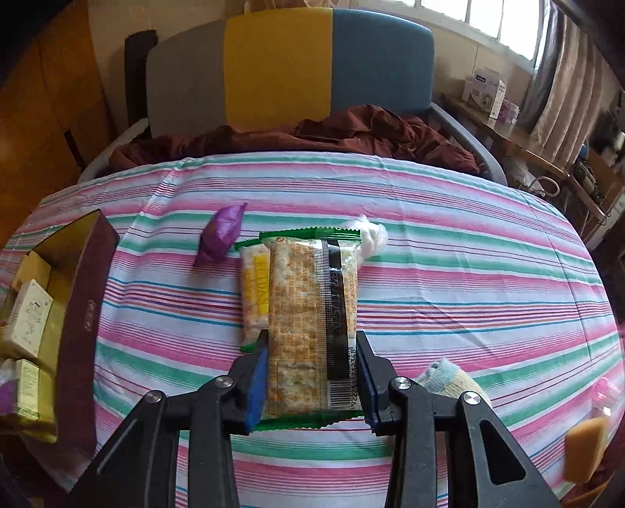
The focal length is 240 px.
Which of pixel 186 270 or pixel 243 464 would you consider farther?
pixel 186 270

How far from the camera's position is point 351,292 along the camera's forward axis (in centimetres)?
11.4

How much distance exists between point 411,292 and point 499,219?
23.7 cm

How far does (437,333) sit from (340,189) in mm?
209

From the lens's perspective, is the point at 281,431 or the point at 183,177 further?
the point at 183,177

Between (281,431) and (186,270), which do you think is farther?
(186,270)

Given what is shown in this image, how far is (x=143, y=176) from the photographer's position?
335mm

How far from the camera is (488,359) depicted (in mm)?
172

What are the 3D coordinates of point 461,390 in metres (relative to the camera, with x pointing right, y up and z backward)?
(0.099, -0.077, -0.122)

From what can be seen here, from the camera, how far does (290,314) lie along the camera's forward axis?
0.11m

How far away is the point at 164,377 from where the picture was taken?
0.522 feet

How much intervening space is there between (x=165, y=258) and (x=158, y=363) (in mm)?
116

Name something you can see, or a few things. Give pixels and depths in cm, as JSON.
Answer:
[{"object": "striped tablecloth", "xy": [469, 274], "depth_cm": 22.8}, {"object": "cracker packet", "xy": [309, 313], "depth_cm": 10.9}]

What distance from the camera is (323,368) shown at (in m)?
0.10

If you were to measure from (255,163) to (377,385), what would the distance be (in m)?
0.34

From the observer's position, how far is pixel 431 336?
189 millimetres

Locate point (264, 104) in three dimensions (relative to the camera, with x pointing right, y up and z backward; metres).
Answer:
(-0.163, 0.592, -0.682)

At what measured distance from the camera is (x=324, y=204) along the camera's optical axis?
11.00 inches
